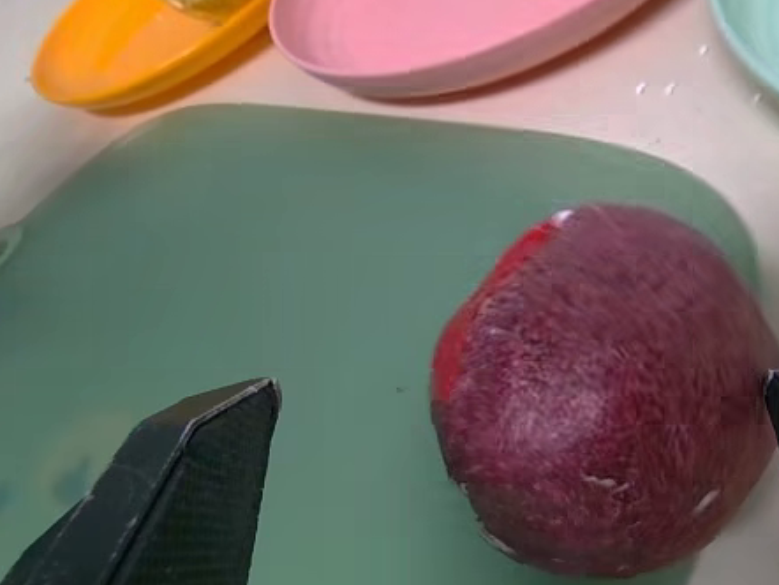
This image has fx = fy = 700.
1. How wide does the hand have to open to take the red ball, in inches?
roughly 2.0 inches
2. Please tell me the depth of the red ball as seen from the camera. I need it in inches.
roughly 3.7 inches
